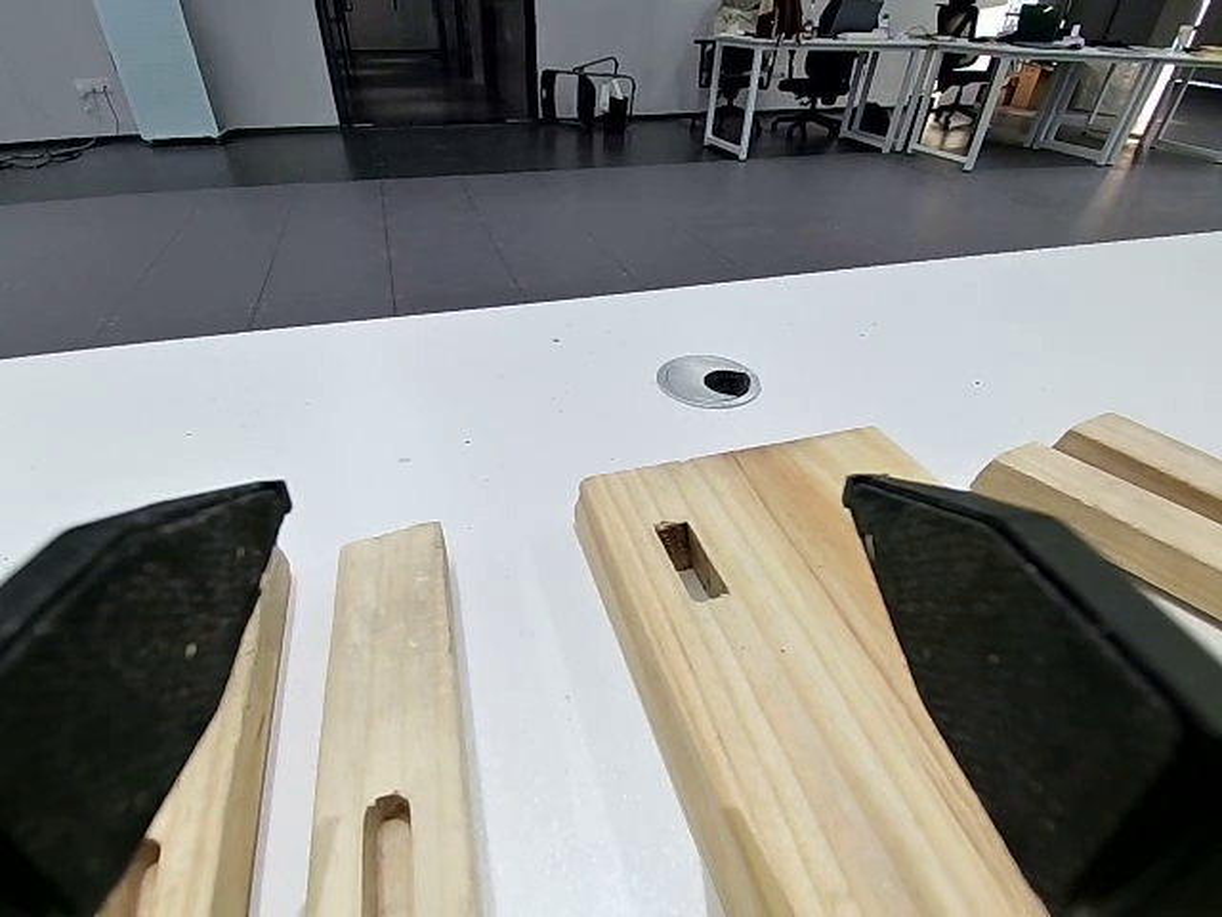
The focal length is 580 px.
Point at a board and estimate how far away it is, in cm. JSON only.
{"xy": [392, 845], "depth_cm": 14.8}
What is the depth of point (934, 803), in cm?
14.5
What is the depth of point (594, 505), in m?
0.231
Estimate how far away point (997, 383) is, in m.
0.381
